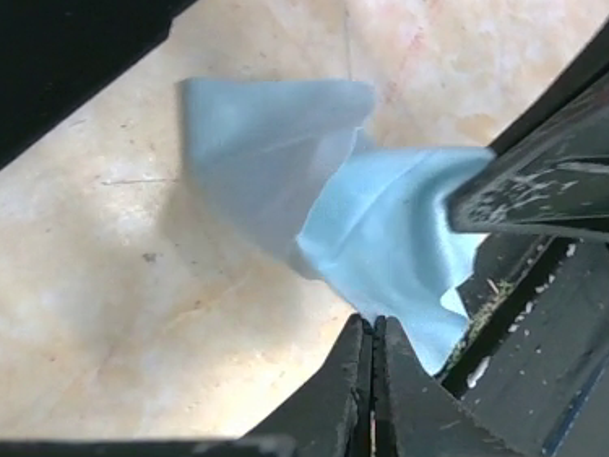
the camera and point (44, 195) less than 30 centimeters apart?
Yes.
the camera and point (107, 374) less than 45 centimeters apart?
Yes.
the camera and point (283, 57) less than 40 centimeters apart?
Yes.
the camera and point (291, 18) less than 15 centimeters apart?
No.
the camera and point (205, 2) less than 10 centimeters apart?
No.
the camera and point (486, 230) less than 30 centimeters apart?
Yes.
